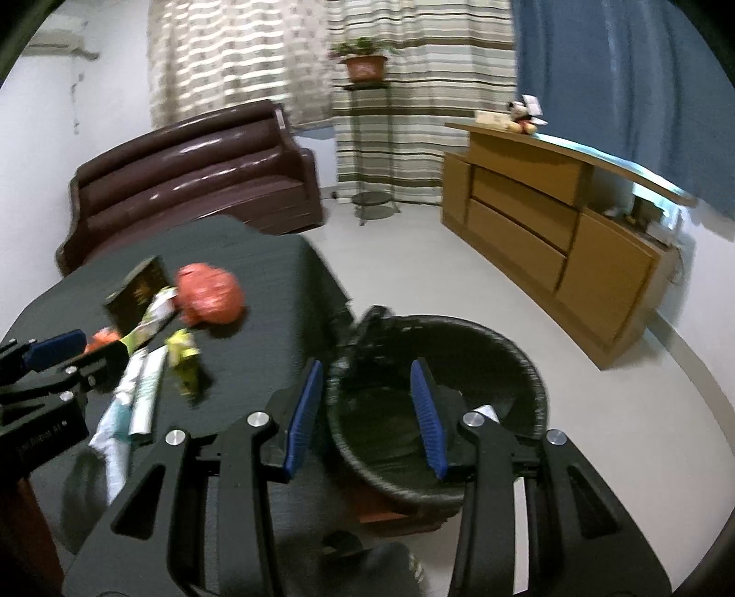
> If you measured from the camera, how much farther would the surface at [243, 120] be than the black trash bin at [528, 381]? Answer in meters. A rough figure will do. Return JSON.
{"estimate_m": 1.4}
> Is the surface at [243, 115] further away from the camera than the surface at [297, 351]? Return JSON.
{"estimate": true}
> please estimate depth for the surface at [365, 179]
Answer in meters. A rough figure will do. Return JSON.
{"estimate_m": 1.9}
